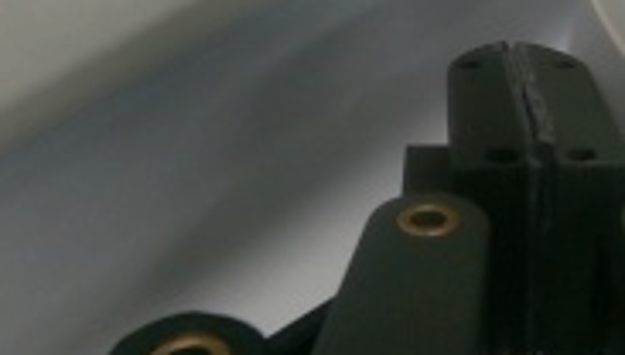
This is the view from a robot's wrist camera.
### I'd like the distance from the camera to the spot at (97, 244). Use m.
Roughly 0.135 metres.

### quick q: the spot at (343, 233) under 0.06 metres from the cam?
Nope.

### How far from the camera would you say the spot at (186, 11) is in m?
Roughly 0.138 metres.

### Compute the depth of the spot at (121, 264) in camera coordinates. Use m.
Roughly 0.132 metres.

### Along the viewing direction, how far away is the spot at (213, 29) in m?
Roughly 0.142 metres.

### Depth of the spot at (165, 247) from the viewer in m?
Roughly 0.133 metres.

